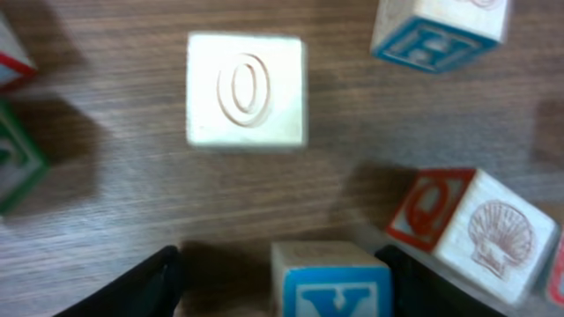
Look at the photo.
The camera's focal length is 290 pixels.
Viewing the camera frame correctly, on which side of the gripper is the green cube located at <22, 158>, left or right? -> left
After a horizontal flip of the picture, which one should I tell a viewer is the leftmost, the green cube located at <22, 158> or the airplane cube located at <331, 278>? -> the airplane cube
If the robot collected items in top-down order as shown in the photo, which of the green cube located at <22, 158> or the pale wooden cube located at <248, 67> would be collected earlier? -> the pale wooden cube
